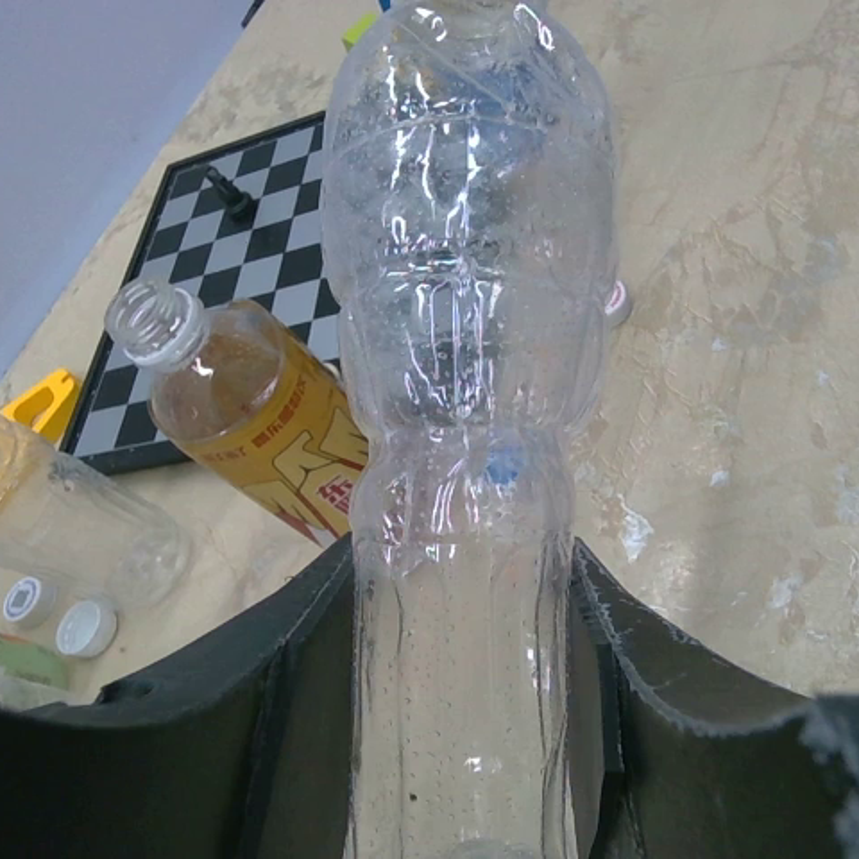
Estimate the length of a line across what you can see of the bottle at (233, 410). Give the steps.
Real size ≈ 6.0 cm
Edges: (193, 459), (294, 338)
Apparent size = sqrt((294 - 193)^2 + (459 - 338)^2) = 158 px
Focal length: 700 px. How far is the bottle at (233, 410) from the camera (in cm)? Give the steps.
Distance from the camera = focal length * real size / apparent size = 700 * 6.0 / 158 = 26.6 cm
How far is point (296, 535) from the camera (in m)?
0.398
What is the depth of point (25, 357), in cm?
59.2
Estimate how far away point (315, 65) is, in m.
0.663
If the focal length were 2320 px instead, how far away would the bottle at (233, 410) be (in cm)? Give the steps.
Distance from the camera = focal length * real size / apparent size = 2320 * 6.0 / 158 = 88.1 cm
